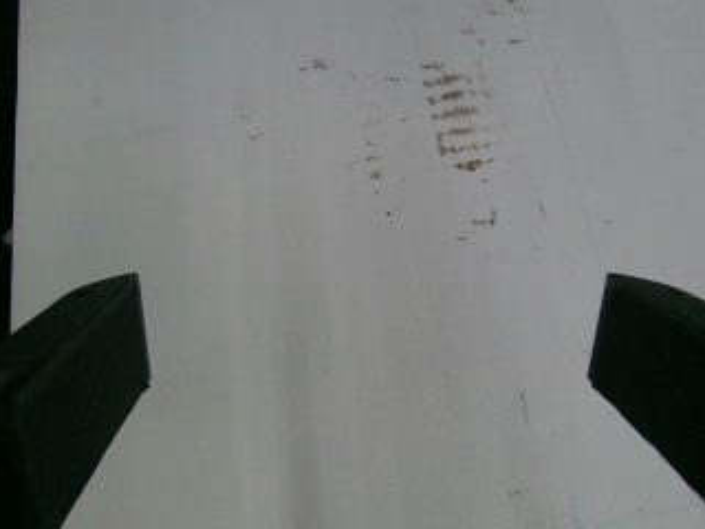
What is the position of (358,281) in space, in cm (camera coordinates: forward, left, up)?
(24.4, -0.2, -0.8)

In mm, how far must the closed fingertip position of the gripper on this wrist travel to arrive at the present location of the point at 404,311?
134

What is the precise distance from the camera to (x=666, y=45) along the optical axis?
32.0 centimetres

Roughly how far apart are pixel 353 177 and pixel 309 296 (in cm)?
7.0

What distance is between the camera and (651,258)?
0.28 meters

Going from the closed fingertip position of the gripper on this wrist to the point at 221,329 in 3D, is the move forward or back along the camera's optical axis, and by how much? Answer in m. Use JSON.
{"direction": "forward", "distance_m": 0.115}

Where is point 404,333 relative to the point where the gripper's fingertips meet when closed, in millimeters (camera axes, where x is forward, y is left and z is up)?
(128, -23, -28)

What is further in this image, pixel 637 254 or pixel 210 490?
pixel 637 254

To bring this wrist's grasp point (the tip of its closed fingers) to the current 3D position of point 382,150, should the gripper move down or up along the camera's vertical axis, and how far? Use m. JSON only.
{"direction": "up", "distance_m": 0.069}

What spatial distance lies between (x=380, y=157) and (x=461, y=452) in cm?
15.6

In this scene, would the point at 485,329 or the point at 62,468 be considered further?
the point at 485,329

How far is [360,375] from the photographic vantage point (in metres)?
0.23

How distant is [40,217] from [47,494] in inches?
8.27

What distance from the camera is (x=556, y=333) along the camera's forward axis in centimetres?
25.4

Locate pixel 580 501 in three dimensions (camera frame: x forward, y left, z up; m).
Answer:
(0.232, -0.108, -0.112)

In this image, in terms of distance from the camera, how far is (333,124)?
266 mm

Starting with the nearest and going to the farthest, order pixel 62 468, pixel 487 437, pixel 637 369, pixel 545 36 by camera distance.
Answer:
1. pixel 62 468
2. pixel 637 369
3. pixel 487 437
4. pixel 545 36

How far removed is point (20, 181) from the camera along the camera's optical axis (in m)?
0.23

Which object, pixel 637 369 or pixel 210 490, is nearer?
pixel 637 369

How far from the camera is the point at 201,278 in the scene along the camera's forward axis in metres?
0.23

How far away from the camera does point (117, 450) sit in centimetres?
20.6

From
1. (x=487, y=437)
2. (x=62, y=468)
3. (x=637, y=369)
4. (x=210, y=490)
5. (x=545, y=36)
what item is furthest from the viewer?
(x=545, y=36)

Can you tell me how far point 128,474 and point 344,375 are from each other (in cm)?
10.6

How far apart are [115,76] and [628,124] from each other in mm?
300

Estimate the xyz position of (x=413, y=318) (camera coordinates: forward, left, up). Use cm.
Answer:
(24.4, -3.0, -2.7)

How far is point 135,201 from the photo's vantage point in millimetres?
237

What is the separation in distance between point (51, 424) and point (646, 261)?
0.29 m
